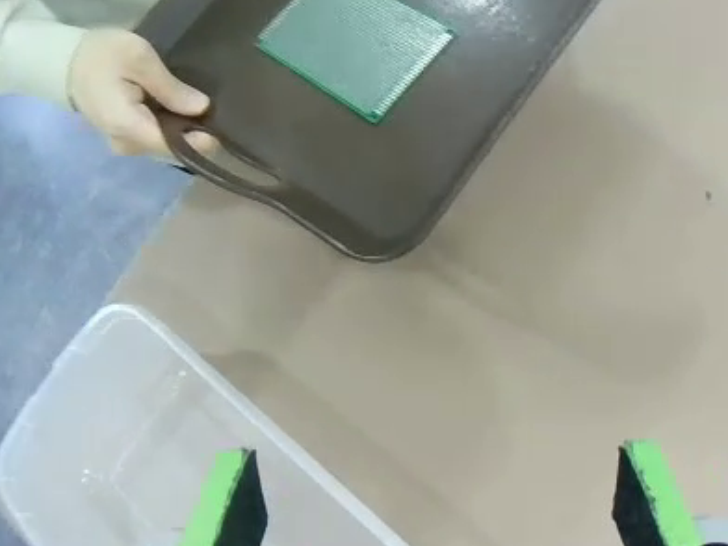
(1) The point at [658, 366] or the point at [348, 4]: which one is farther away from the camera?
A) the point at [658, 366] B) the point at [348, 4]
Solution: A)
(2) Do you think the point at [311, 205] or the point at [608, 32] is closer to the camera?
A) the point at [608, 32] B) the point at [311, 205]
Solution: B)
(3) Next, the distance between the point at [608, 32] and the point at [400, 422].
A) 40.7 centimeters B) 24.0 centimeters C) 69.0 centimeters D) 14.2 centimeters
Solution: A)
(4) From the point at [595, 240], how far is the point at [658, 366]?
A) 4.7 centimeters B) 11.7 centimeters C) 7.4 centimeters
Solution: B)
